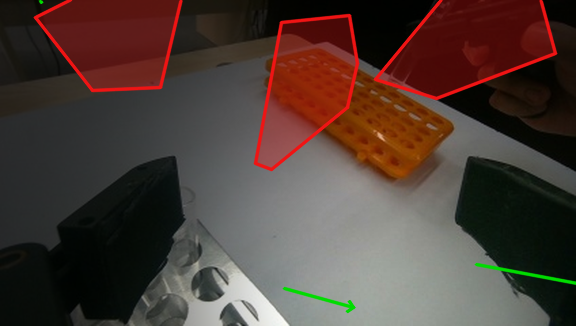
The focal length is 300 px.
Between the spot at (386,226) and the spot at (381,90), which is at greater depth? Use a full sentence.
Of the spot at (386,226) and the spot at (381,90), the camera is farther from the spot at (381,90).

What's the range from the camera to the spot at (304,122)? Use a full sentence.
The camera sees the spot at (304,122) at a depth of 40.2 centimeters.

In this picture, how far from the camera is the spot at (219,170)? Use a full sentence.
In this image, the depth of the spot at (219,170) is roughly 31.1 centimeters.

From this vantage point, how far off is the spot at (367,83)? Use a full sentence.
From the viewpoint of this photo, the spot at (367,83) is 42.0 centimeters away.

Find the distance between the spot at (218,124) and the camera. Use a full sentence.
As far as I can tell, the spot at (218,124) is 36.7 centimeters from the camera.

